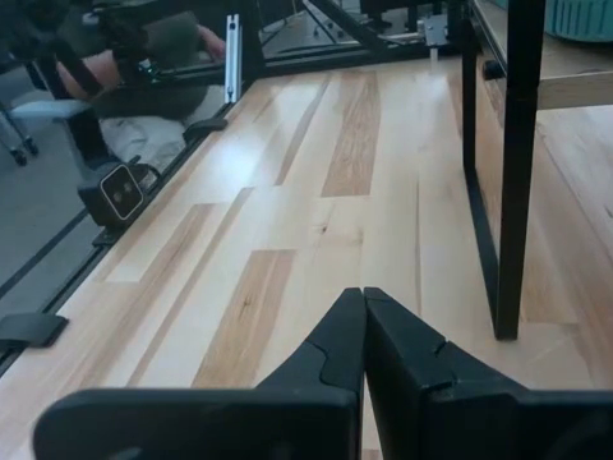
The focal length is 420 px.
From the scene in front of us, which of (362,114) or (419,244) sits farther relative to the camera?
(362,114)

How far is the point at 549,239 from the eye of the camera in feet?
0.947

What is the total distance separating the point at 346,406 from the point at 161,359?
262 mm

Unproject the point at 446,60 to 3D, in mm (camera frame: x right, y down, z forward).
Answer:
(220, -265, 641)

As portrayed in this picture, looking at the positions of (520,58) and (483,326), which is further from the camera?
(483,326)

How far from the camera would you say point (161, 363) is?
0.267 metres

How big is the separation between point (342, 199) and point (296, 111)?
249mm

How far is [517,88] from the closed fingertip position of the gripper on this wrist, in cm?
11.3

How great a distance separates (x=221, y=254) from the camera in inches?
13.64

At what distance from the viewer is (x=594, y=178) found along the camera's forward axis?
334 mm

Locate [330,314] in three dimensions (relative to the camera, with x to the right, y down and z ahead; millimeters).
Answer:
(5, 18, 88)

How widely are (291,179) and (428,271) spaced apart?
0.190m

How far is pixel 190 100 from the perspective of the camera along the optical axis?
718mm

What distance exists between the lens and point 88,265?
1.215 ft

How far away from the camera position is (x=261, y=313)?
286 millimetres

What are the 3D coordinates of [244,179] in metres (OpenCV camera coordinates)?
(-0.065, -0.054, 0.447)

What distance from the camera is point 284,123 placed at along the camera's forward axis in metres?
0.555

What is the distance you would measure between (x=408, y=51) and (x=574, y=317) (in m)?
0.559

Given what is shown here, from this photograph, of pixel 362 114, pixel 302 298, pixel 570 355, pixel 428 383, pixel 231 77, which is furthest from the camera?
pixel 231 77

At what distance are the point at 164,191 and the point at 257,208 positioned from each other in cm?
13.2

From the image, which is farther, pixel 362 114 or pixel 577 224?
pixel 362 114

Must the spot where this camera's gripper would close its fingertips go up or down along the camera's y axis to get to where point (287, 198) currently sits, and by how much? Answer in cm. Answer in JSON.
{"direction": "up", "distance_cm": 4.9}

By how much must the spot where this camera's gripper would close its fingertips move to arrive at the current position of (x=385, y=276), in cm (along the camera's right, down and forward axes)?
(4.1, 1.4, 18.3)

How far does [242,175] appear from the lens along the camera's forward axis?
45.6 cm

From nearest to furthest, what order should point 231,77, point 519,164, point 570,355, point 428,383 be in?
point 428,383
point 519,164
point 570,355
point 231,77

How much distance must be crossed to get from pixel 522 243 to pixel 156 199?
364mm

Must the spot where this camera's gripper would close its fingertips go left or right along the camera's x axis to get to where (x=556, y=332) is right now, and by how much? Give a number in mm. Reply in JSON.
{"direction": "right", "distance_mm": 127}
